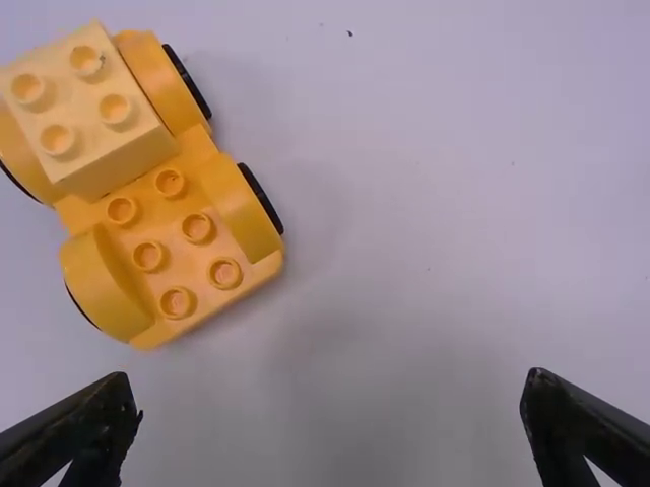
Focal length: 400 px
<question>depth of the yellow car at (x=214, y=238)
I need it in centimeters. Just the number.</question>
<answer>11.7</answer>
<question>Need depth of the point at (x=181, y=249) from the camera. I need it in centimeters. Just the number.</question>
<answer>11.6</answer>
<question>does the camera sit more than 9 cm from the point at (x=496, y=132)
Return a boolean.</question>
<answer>True</answer>
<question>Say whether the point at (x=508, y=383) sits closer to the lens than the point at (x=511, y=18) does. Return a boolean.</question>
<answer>True</answer>
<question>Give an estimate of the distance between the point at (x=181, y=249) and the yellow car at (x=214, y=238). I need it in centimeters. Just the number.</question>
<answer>1.0</answer>
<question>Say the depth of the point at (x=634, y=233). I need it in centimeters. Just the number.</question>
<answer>14.6</answer>
